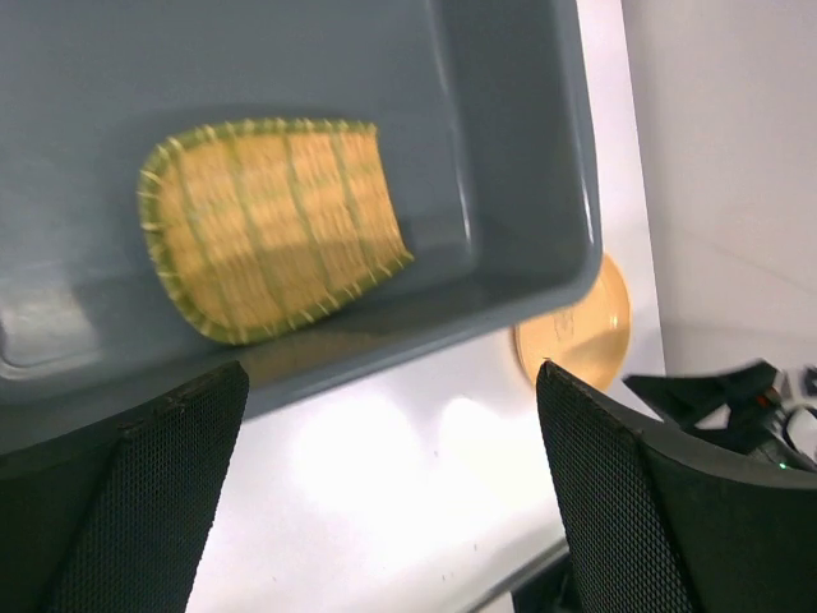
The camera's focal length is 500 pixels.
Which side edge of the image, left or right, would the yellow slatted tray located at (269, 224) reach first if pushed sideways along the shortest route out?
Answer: left
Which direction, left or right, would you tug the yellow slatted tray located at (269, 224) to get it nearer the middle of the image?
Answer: right
